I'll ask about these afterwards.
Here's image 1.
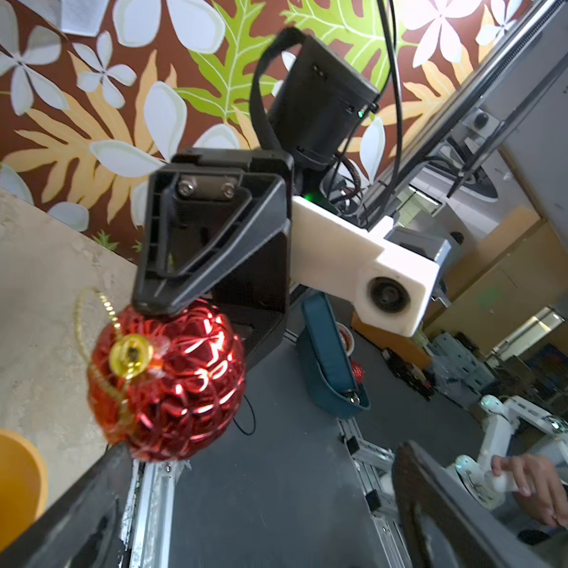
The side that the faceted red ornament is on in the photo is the left.
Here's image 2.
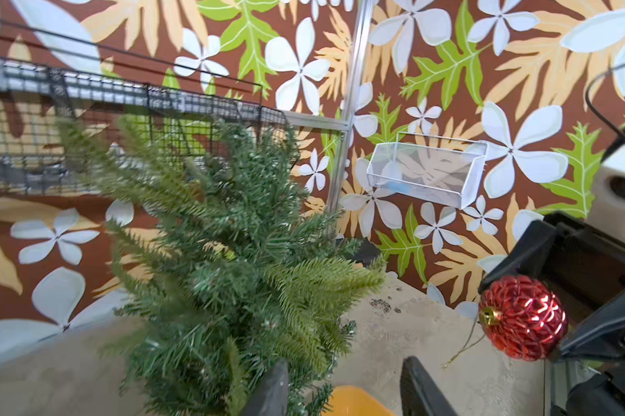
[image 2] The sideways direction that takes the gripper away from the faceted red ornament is left.
